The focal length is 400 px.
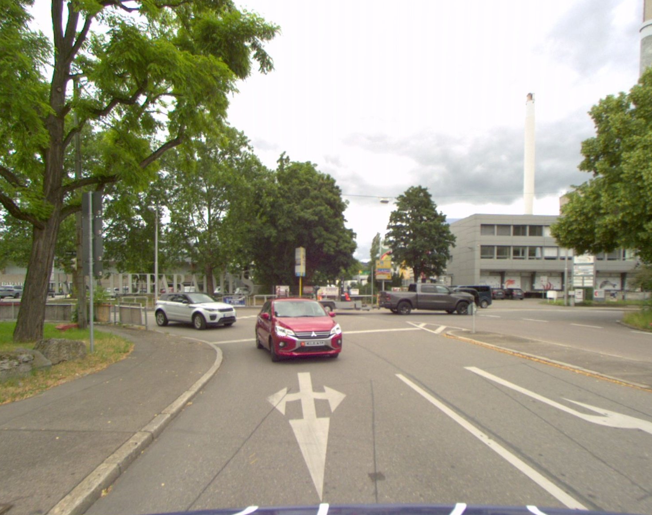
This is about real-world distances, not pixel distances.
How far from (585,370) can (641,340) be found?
9.28m

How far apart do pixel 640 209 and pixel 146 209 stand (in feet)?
120

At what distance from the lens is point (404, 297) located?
2409 centimetres

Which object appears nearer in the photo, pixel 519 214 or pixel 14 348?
pixel 14 348

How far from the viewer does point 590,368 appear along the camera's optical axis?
834 cm

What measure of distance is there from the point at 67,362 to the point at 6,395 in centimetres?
255

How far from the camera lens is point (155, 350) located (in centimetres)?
1188

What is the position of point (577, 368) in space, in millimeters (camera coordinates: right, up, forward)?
(5315, -2363, 8357)

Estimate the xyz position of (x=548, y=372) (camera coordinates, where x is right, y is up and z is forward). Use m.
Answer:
(4.62, -2.41, 8.22)

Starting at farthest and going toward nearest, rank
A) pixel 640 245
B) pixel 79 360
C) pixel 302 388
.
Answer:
1. pixel 640 245
2. pixel 79 360
3. pixel 302 388

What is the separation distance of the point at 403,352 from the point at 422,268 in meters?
31.2

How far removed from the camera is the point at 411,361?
384 inches

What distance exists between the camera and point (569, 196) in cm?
2412

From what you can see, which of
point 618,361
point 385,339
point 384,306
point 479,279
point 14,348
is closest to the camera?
point 618,361

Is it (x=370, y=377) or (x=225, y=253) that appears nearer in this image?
(x=370, y=377)

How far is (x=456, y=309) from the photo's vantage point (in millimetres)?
24457

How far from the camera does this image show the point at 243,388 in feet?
23.4

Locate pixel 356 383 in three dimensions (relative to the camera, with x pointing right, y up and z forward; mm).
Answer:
(578, -2417, 7497)

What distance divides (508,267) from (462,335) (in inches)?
2006

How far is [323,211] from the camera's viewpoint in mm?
35299

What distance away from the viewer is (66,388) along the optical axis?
22.5ft

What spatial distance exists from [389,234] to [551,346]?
29.6m

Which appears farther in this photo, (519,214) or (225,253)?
(519,214)
